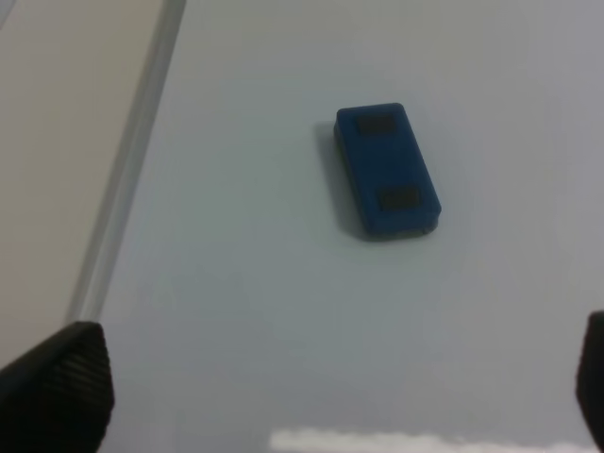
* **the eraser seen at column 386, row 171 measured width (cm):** 5.8
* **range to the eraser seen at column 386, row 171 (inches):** 17.0
